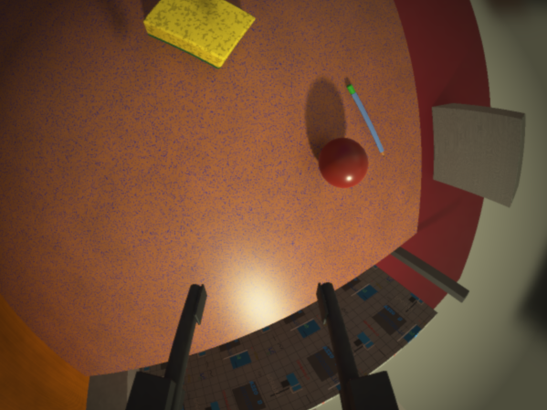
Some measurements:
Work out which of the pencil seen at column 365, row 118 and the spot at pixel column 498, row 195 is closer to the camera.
the pencil seen at column 365, row 118
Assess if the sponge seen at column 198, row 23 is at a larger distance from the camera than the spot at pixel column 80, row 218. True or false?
false
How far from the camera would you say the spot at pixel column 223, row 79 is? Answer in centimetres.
about 21.4 centimetres
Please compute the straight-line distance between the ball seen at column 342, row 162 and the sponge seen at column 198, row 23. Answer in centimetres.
about 21.9 centimetres
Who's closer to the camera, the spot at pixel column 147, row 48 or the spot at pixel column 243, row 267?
the spot at pixel column 147, row 48
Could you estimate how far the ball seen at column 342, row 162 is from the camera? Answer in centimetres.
about 24.1 centimetres
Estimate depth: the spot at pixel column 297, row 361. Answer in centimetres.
about 49.0 centimetres
